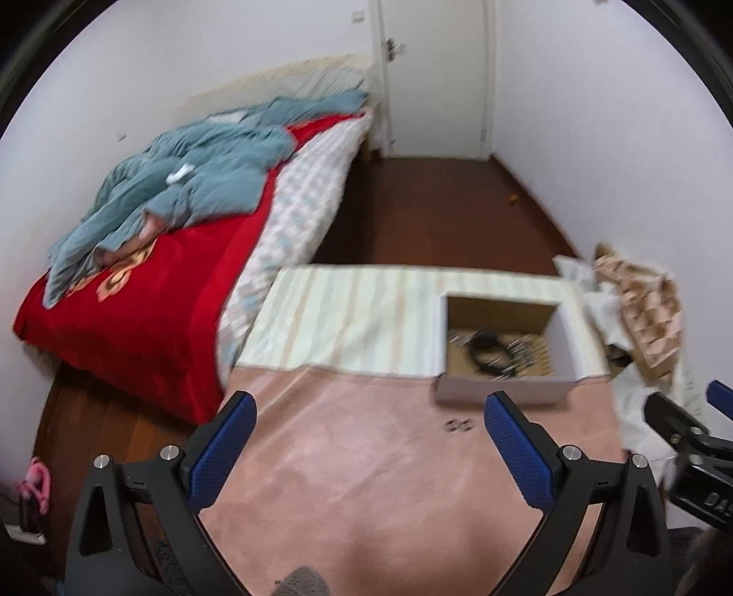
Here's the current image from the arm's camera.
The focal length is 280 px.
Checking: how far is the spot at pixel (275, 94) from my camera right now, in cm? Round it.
About 159 cm.
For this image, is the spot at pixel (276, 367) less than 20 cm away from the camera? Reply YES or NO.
NO.
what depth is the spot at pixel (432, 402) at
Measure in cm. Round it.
The depth is 33 cm.
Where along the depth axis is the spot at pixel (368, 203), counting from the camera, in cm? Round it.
Depth: 156 cm.
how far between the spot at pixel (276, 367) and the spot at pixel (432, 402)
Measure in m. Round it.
Estimated: 0.22 m.
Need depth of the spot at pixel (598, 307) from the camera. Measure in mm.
649 mm, roughly.
